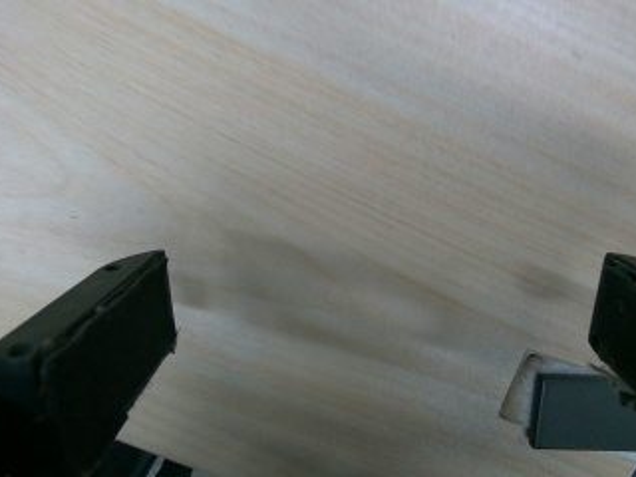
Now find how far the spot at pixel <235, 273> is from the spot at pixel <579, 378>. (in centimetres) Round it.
10 cm
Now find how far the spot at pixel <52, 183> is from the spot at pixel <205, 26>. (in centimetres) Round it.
5 cm
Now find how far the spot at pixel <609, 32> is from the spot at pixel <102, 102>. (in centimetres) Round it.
12 cm
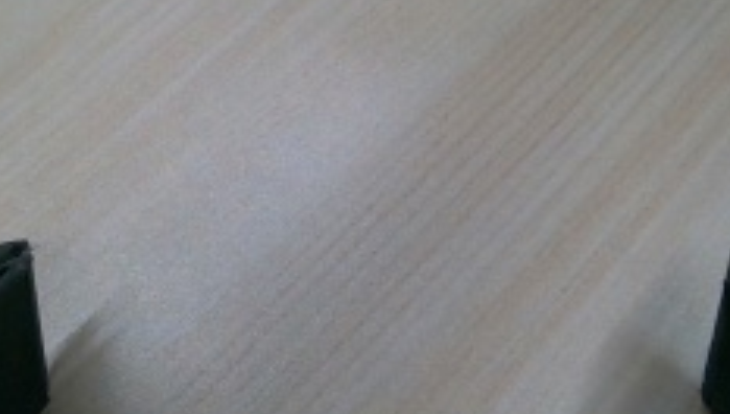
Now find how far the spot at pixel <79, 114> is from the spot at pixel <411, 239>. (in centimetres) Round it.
6 cm
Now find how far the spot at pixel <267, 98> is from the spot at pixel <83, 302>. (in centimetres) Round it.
5 cm
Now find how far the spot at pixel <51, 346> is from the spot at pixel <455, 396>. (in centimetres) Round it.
6 cm
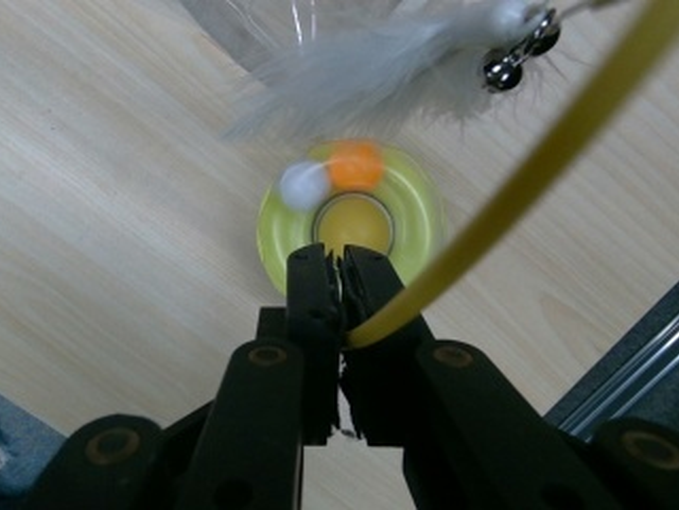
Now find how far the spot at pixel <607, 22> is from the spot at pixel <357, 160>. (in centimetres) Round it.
16 cm
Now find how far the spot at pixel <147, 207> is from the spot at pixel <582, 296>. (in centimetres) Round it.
26 cm
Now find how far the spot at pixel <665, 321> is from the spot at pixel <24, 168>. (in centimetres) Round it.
116 cm
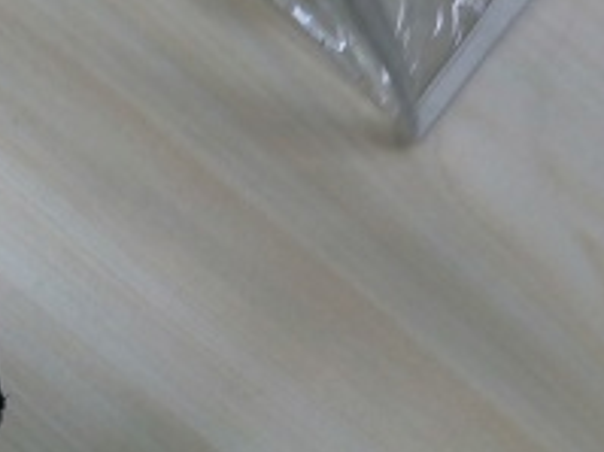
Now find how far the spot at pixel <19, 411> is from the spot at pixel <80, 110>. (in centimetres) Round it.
12 cm
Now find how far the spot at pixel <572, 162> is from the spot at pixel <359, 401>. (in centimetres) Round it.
12 cm
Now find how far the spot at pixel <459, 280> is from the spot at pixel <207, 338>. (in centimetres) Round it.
10 cm
